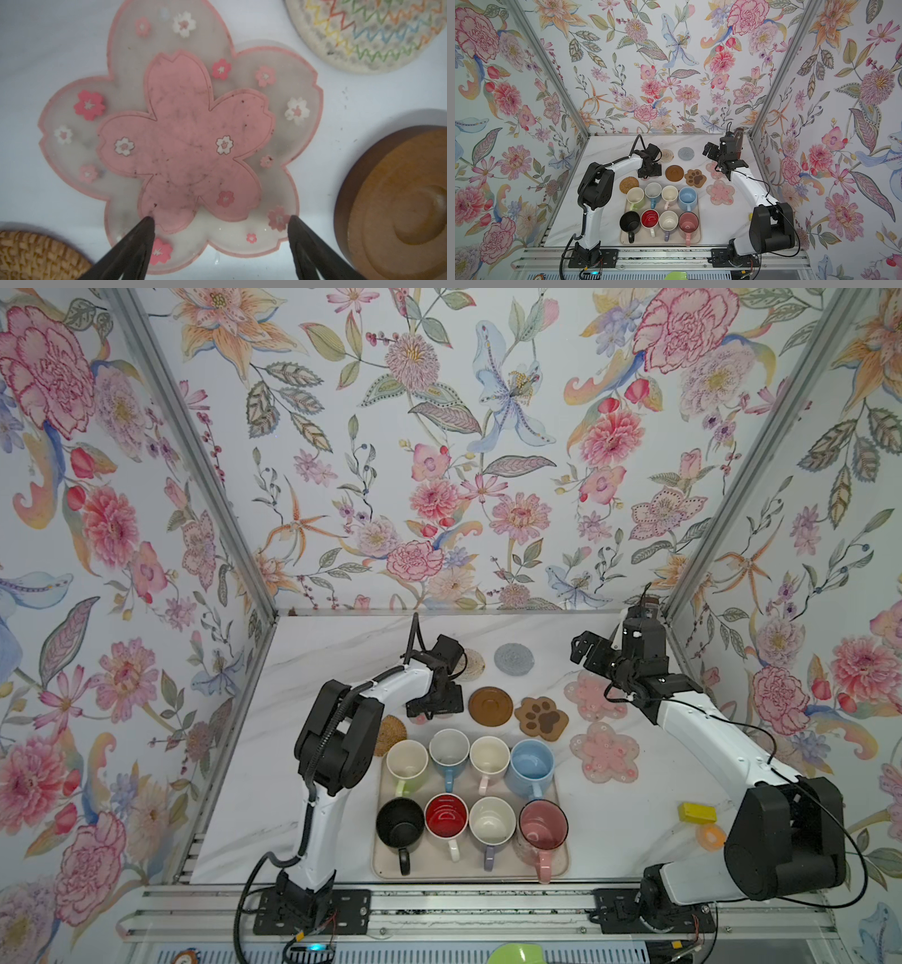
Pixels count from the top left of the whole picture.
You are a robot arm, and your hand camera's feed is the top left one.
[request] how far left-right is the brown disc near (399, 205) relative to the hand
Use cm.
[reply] Right: 11.9 cm.
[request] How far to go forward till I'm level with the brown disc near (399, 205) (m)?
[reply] ~0.011 m.
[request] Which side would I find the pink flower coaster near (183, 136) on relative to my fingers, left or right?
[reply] Left.
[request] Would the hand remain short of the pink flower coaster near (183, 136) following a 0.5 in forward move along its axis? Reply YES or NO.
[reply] YES.
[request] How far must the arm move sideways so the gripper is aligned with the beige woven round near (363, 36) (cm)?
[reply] Right: 8.1 cm.
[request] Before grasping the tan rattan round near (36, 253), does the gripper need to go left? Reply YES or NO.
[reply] YES.
